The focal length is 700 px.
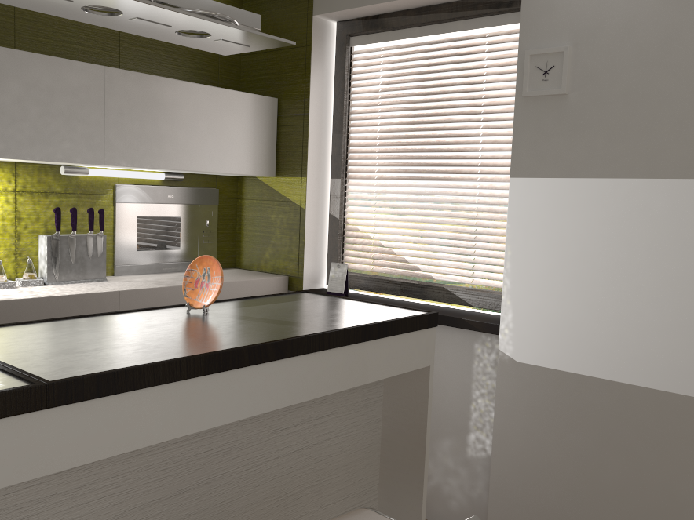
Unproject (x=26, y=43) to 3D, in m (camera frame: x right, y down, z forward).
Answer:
(-1.43, -0.97, 3.10)

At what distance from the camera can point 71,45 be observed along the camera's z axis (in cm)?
326

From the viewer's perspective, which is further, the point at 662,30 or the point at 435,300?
the point at 435,300

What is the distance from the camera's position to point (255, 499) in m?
2.19

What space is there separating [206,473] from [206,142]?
1938 mm

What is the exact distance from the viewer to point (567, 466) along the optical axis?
2.78 m

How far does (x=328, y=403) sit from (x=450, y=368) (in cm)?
98

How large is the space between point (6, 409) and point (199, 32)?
1.28 m

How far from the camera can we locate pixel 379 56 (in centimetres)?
366

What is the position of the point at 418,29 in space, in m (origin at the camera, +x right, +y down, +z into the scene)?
(0.35, -1.15, 3.48)

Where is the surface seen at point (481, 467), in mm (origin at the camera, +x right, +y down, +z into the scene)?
(610, 940, 3153)

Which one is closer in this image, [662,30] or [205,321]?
[205,321]

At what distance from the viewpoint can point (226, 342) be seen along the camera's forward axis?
1883mm

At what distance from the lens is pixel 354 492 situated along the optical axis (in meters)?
2.59

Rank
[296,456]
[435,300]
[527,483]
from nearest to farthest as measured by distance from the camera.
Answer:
[296,456] → [527,483] → [435,300]

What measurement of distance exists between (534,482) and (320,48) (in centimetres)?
242

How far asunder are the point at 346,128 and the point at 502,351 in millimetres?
1560

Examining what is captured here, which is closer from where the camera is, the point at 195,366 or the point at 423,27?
the point at 195,366

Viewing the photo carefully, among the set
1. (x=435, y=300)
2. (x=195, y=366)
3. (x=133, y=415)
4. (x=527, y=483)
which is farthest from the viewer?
(x=435, y=300)

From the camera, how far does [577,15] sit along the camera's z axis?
2.68m

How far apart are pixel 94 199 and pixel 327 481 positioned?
6.13 feet

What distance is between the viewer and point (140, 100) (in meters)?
3.19

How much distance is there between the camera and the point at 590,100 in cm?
266
